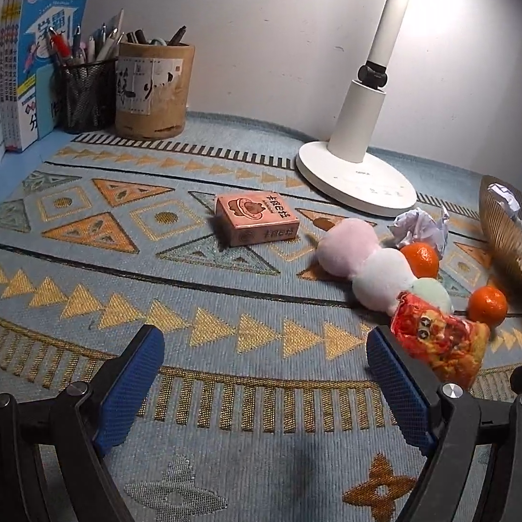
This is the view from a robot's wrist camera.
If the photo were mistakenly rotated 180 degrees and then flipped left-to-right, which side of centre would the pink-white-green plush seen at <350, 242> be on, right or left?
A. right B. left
A
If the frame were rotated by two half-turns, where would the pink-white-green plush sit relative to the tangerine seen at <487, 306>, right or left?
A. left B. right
A
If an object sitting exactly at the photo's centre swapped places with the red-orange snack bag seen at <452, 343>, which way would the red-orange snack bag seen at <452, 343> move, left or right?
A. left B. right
A
